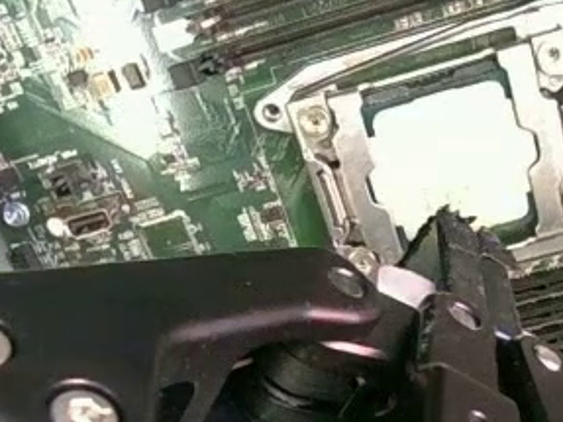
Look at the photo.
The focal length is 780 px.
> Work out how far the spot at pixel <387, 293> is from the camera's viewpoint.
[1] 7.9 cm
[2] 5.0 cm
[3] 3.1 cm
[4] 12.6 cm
4
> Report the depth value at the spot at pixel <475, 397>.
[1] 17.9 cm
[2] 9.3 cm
2
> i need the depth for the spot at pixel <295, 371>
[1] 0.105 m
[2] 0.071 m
1
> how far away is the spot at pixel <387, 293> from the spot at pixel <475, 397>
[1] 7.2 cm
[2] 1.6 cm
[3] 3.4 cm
3
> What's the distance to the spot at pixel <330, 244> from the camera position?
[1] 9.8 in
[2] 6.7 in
1
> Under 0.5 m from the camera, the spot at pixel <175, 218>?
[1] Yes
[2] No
1
